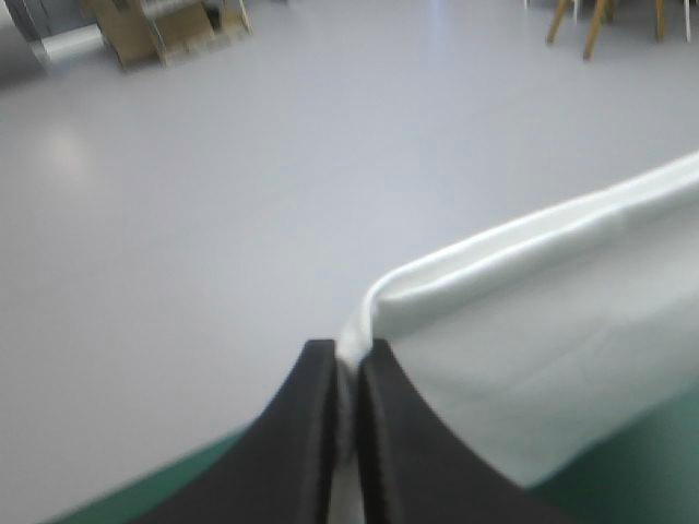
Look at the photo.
the spot at x=253, y=471 camera distance (centimetres)	6.9
the spot at x=218, y=472 z distance from camera (centimetres)	7.0
the spot at x=425, y=455 depth from viewpoint (centimetres)	7.3
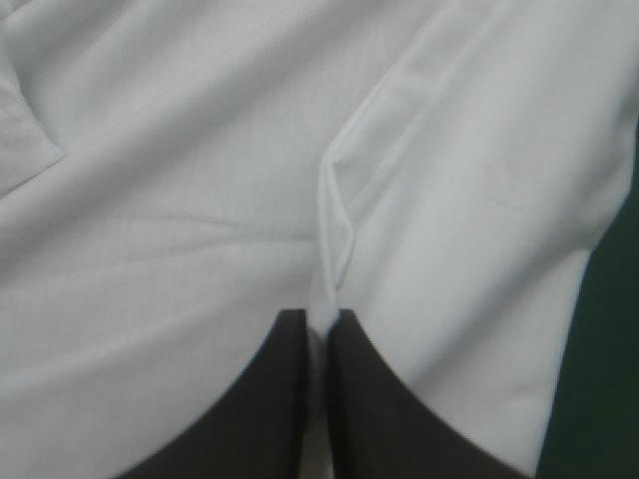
the spot at x=395, y=101 camera distance (centimetres)	18.3
the spot at x=475, y=257 z distance from camera (centimetres)	17.3
the spot at x=225, y=378 depth from viewpoint (centimetres)	18.6
